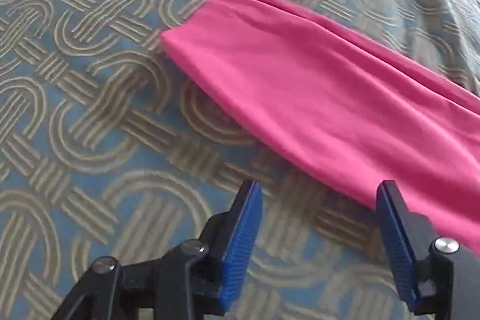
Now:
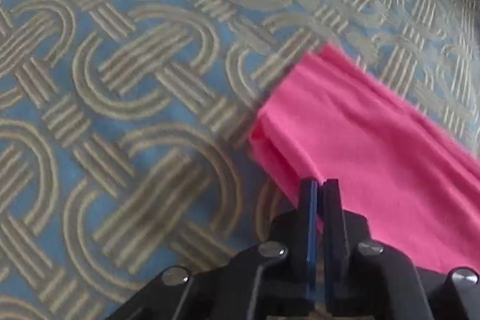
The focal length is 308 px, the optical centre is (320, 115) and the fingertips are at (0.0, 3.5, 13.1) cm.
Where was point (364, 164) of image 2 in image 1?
[267, 54]
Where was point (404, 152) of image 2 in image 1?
[303, 44]
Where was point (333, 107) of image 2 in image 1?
[238, 19]
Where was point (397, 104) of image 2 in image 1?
[297, 12]
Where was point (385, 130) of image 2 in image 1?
[286, 30]
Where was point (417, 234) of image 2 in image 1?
[323, 105]
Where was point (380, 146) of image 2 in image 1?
[283, 41]
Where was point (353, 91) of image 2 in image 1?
[255, 7]
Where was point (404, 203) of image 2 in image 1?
[304, 80]
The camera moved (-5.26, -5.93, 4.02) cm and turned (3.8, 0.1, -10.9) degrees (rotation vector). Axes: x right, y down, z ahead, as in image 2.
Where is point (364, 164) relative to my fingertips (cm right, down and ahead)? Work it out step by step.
Match in image 1: (267, 54)
Lens distortion: small
With the camera's turn undone = (267, 54) rotated by (-3.8, -0.1, 10.9) degrees = (278, 66)
Parallax in y = 66 - 164 = -98 px
Pixels from centre = 66 - 115 = -49 px
Depth = (focal length · move down - pixels from centre · move ahead) / parallax = (308 · (-5.93) - (-49) · 4.02) / (-98) = (-1826.44 - (-196.98)) / (-98) = -1629.46 / (-98) = 16.6 cm
Right of the camera = (x - centre x) · depth / focal length = (364 - 320) · 16.6 / 308 = 2.4 cm
Down from the camera = (y - centre y) · depth / focal length = (164 - 115) · 16.6 / 308 = 2.6 cm
Offset = (right, down, depth) - fingertips = (2.4, 2.6, 16.6) - (0.0, 3.5, 13.1) = (2.4, -0.9, 3.5) cm
Between the fingers? no
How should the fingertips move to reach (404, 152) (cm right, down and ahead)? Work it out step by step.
Match in image 1: (303, 44)
Lens distortion: small
With the camera's turn undone = (303, 44) rotated by (-3.8, -0.1, 10.9) degrees = (314, 63)
Parallax in x = 314 - 404 = -90 px
Pixels from centre = 314 - 320 = -6 px
Depth = (focal length · move right - pixels from centre · move ahead) / parallax = (308 · (-5.26) - (-6) · 4.02) / (-90) = (-1620.08 - (-24.12)) / (-90) = -1595.96 / (-90) = 17.7 cm
Right of the camera ≈ 5.0 cm
Down from the camera ≈ 2.2 cm
Offset = (right, down, depth) - fingertips = (5.0, 2.2, 17.7) - (0.0, 3.5, 13.1) = (5.0, -1.3, 4.6) cm
Between the fingers? no
